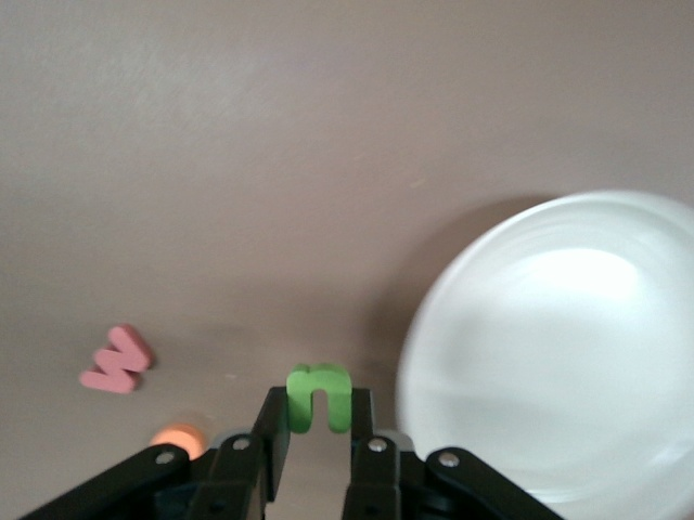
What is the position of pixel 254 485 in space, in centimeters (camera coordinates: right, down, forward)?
(-2.2, 5.2, 9.7)

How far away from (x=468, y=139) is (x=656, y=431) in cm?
20.3

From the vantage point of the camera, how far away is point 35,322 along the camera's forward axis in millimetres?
211

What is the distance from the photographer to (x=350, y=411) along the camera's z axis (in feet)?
0.504

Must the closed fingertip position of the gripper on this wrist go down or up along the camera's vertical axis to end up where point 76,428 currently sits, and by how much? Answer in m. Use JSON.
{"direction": "down", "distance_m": 0.029}

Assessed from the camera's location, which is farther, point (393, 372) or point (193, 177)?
point (393, 372)

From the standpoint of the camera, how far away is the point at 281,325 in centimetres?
22.2

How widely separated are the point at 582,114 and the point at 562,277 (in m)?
0.088

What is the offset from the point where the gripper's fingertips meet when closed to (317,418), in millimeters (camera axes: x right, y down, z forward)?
(-7, 27, 67)

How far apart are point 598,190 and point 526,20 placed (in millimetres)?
97

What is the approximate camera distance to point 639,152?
0.227m

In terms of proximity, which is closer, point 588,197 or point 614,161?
point 588,197

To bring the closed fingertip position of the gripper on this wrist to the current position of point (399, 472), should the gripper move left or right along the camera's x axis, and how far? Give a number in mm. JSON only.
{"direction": "right", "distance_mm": 24}

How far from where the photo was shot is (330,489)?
0.237m

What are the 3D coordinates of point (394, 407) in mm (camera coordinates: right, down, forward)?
(25, 82, 233)

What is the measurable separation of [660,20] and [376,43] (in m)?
0.151

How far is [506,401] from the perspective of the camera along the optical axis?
23.6 centimetres

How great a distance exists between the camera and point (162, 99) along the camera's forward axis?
202 mm

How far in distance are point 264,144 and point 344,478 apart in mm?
188

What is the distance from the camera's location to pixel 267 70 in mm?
205

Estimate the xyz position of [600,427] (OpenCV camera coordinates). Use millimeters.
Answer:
(147, 97, 243)

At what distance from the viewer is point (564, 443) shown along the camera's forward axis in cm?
24.3

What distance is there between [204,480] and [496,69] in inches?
8.65

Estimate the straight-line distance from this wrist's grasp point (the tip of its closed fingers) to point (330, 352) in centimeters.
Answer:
6.3
